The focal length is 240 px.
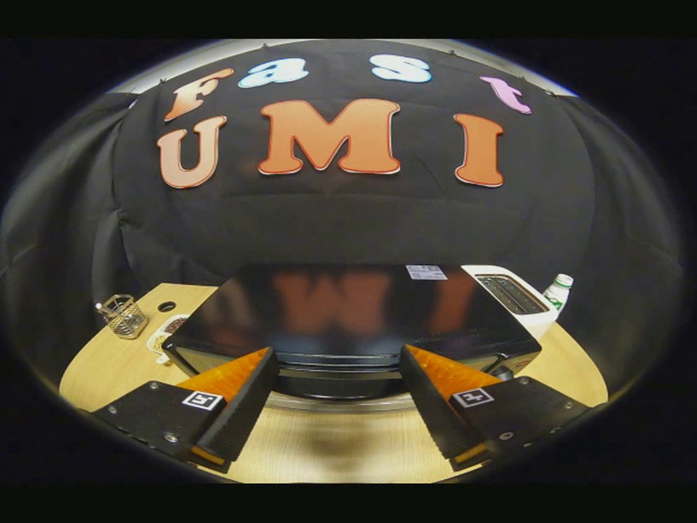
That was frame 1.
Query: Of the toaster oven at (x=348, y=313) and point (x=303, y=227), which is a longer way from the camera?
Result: Point (x=303, y=227).
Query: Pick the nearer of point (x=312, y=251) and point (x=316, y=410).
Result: Point (x=316, y=410).
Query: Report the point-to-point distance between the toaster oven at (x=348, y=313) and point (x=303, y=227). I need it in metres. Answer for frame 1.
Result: About 0.512 metres.
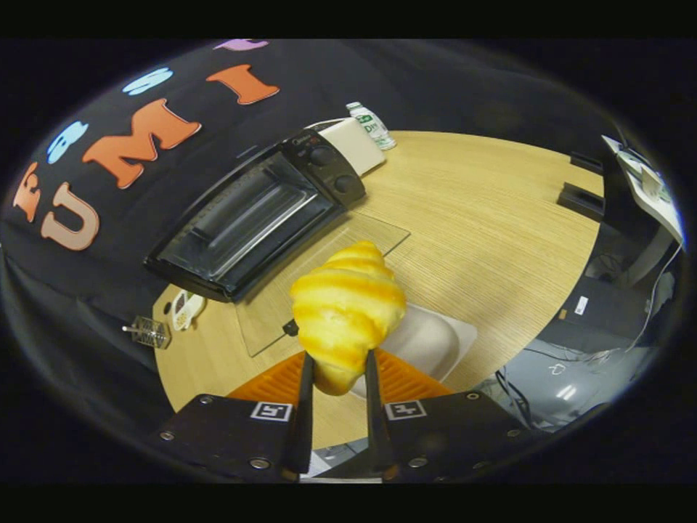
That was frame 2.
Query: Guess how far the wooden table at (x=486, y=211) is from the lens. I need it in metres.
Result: About 0.267 metres.
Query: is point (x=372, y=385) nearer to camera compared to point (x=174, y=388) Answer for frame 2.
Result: Yes.
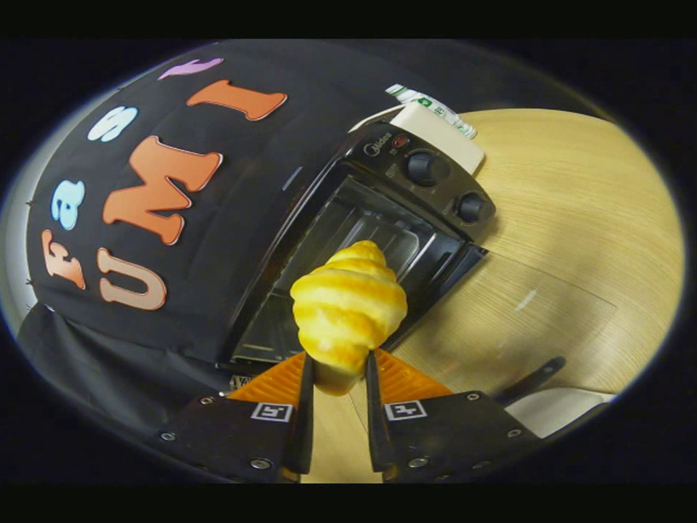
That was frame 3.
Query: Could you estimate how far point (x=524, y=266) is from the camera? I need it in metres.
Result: About 0.183 metres.
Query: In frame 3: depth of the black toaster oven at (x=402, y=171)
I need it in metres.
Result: About 0.181 metres.
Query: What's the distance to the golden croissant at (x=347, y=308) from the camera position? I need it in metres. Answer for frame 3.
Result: About 0.125 metres.
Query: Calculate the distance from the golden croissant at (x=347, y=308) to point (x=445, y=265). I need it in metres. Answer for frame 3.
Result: About 0.156 metres.
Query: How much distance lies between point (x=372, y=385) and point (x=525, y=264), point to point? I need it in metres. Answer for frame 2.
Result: About 0.220 metres.
